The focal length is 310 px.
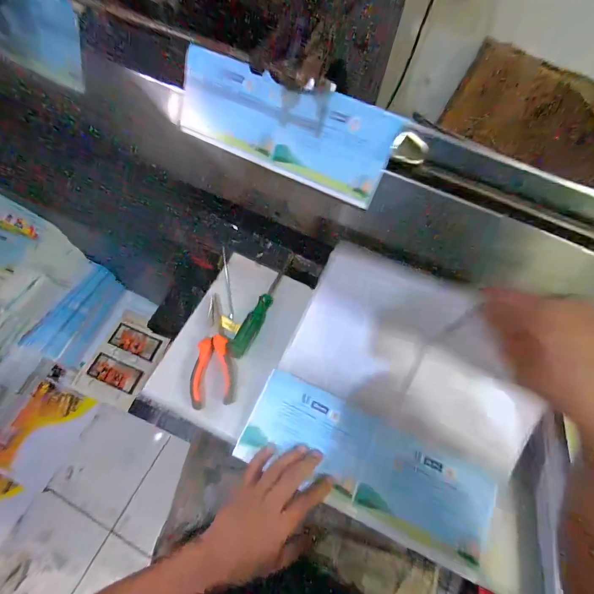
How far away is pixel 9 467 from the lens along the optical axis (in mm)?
945

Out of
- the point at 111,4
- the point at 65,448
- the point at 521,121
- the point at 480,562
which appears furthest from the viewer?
the point at 65,448

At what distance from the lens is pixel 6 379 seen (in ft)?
3.076

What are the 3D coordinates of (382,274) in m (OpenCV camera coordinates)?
(0.107, -0.028, 0.393)

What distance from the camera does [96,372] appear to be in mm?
1043

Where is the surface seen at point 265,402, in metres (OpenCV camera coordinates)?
(-0.042, 0.139, 0.413)

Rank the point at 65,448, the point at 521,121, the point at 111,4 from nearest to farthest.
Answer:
the point at 111,4 → the point at 521,121 → the point at 65,448

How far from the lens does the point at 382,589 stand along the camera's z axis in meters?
0.403

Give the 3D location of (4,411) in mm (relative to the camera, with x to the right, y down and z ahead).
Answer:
(-901, 352, 963)

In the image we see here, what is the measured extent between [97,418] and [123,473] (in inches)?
7.58

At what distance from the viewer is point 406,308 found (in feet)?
1.266

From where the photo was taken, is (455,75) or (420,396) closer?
(420,396)

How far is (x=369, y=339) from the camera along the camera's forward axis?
1.315 ft

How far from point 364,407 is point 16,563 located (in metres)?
1.145

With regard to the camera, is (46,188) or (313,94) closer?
(313,94)

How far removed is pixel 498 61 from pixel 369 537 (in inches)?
38.96

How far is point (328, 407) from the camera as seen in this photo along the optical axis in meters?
0.409

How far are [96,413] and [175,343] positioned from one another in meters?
0.801

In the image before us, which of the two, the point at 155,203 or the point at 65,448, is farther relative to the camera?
the point at 65,448

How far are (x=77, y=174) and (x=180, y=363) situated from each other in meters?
0.722

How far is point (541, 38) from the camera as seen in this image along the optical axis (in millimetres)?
655

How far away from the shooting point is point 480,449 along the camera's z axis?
0.380 metres

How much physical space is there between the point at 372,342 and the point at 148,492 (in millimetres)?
932
